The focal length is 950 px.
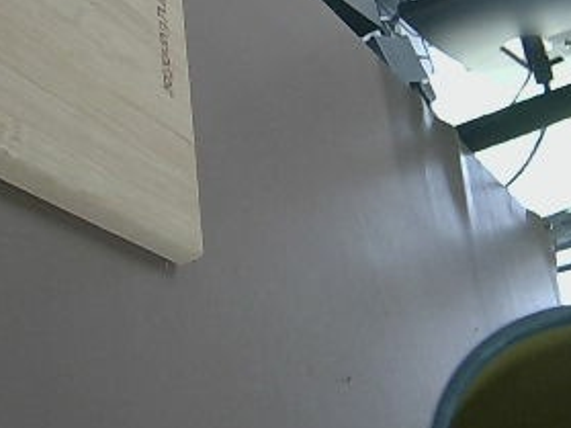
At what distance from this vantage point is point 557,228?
142.0 cm

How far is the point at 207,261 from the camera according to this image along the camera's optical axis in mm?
516

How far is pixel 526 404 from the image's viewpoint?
17.6 centimetres

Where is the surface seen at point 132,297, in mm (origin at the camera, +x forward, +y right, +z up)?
(442, -71, -39)

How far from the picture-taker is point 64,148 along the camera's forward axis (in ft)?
1.31

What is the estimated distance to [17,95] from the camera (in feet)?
1.24

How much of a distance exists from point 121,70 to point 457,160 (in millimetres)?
672

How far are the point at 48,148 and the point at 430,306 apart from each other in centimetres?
51.7

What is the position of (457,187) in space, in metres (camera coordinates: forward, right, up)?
(1.044, 0.180, 0.029)

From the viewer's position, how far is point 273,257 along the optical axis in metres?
0.59

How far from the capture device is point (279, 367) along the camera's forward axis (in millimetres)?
556

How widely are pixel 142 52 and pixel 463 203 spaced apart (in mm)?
627

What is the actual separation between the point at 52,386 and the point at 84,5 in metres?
0.18

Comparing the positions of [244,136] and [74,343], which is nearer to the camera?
[74,343]

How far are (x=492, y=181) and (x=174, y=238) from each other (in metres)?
0.81

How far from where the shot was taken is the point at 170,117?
19.41 inches

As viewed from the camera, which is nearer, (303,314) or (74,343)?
(74,343)

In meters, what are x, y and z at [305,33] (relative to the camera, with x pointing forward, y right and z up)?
(0.772, 0.017, 0.146)

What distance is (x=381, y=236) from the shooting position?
2.567 feet

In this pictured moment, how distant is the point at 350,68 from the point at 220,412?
43.8cm
